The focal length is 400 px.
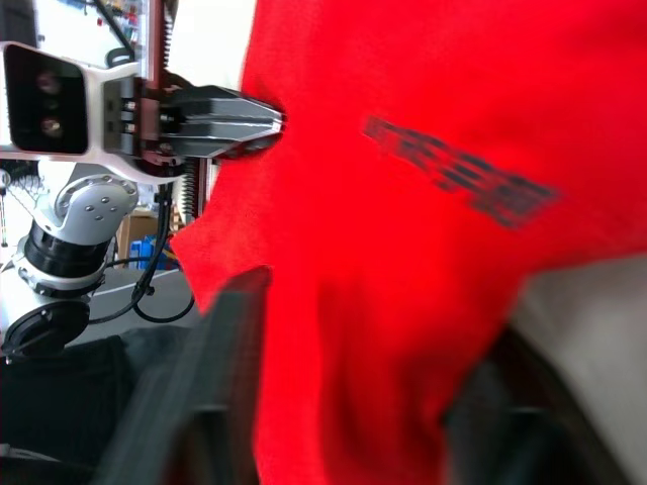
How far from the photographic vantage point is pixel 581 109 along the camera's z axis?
0.064 metres

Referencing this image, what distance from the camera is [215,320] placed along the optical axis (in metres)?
0.072

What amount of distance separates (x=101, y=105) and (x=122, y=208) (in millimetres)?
117

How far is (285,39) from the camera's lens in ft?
0.482

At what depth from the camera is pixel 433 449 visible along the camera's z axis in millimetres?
75

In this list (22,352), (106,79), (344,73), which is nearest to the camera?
(344,73)

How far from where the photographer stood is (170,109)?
186 millimetres

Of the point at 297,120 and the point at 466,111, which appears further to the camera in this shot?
the point at 297,120

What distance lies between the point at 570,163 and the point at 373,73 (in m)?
0.052

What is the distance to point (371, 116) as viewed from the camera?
99mm

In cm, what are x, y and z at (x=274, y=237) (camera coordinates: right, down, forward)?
(-1.8, -0.1, 14.8)

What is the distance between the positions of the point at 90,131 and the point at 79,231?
0.126 meters

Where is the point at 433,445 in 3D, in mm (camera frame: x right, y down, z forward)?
(21, 39, 75)

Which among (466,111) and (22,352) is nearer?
(466,111)

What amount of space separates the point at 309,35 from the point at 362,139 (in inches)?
2.16

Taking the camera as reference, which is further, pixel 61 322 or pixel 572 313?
pixel 61 322

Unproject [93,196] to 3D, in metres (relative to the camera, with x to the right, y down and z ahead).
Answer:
(-0.157, -0.029, 0.268)

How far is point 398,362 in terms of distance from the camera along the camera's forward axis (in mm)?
75

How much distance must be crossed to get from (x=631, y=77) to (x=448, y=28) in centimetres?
3.1

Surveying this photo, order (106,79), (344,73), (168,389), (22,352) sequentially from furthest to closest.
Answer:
1. (22,352)
2. (106,79)
3. (344,73)
4. (168,389)

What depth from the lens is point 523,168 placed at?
0.064 meters

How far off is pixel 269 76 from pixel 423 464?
0.142 meters

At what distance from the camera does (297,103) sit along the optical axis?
14.5cm
